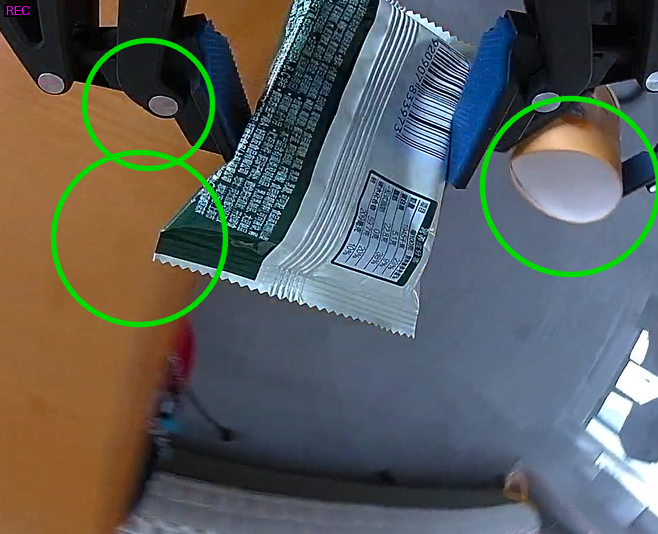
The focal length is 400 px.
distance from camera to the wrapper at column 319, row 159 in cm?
roughly 9.8 cm
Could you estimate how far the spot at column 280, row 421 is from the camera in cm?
roughly 107.3 cm
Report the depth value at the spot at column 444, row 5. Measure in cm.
roughly 84.7 cm
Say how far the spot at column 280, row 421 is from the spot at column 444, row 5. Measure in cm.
roughly 120.9 cm
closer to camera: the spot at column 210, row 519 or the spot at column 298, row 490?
the spot at column 210, row 519
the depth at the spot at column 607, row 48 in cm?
roughly 5.8 cm
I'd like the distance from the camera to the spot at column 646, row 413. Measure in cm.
roughly 208.6 cm
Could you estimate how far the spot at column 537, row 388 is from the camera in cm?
roughly 140.5 cm
